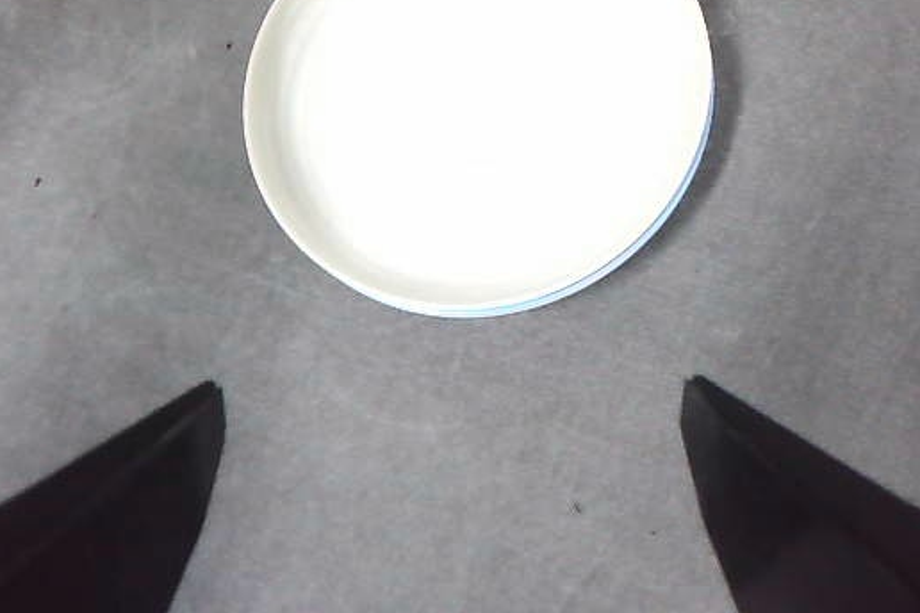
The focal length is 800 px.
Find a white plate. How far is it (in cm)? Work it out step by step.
Location: (480, 81)
Opposite edges: (245, 97), (710, 97)
Apparent size = 710 - 245 = 465 px
Physical size: about 21.1 cm
Distance = focal length * physical size / apparent size = 800 * 21.1 / 465 = 36.3 cm
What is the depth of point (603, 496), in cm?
31.0
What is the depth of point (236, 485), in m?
0.344
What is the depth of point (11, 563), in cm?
7.4
